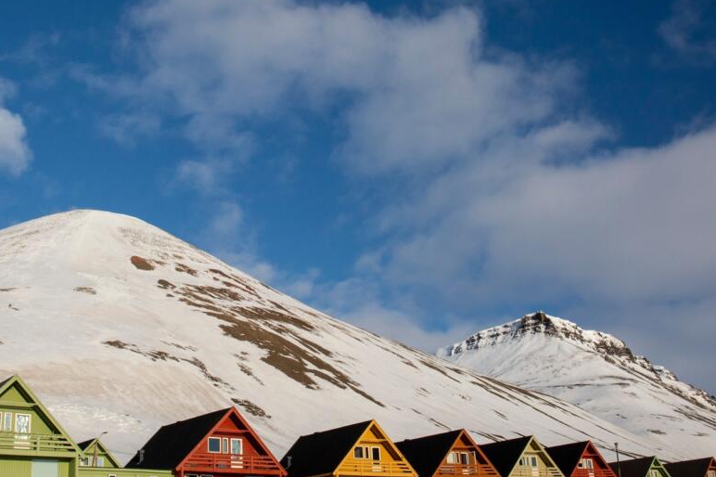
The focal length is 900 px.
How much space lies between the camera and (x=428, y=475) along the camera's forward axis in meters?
68.9

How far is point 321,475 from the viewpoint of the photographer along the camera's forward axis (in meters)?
63.5

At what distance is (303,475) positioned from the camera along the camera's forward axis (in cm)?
6617

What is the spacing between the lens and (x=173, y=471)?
57.8 meters

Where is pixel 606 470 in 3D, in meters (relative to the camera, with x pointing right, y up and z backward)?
(21.60, -20.35, -81.11)

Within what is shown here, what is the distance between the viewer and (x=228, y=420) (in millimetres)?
60621

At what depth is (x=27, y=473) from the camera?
51845mm

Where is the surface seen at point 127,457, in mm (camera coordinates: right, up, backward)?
(-19899, -18918, -76446)

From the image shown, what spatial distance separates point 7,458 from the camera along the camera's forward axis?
2017 inches

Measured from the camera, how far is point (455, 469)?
229 ft

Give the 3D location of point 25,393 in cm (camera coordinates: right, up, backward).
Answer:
(-1968, -922, -5202)

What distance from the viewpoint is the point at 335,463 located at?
6306cm

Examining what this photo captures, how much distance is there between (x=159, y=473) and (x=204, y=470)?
2917mm
